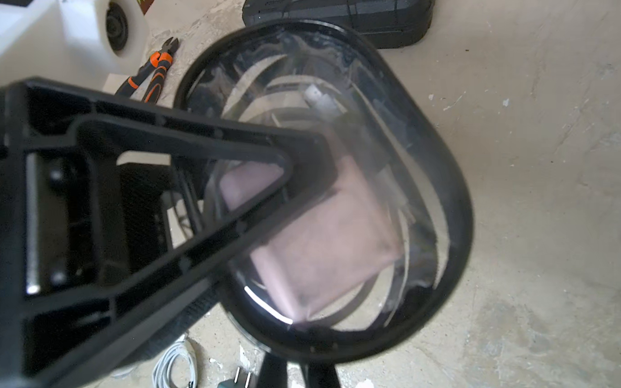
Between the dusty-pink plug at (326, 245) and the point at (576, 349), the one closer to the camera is the dusty-pink plug at (326, 245).
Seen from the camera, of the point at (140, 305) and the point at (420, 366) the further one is the point at (420, 366).
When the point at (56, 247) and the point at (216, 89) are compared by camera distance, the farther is the point at (216, 89).
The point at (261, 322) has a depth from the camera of 80 mm.
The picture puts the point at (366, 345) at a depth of 83 mm.
